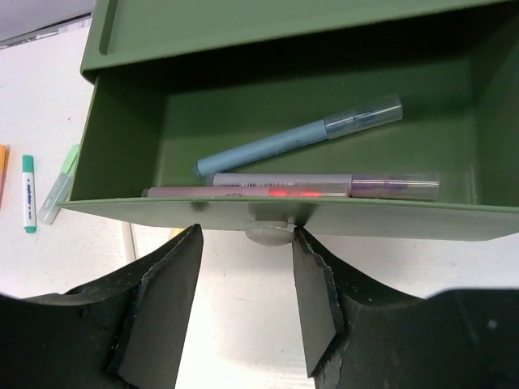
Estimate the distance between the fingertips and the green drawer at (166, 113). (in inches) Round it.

4

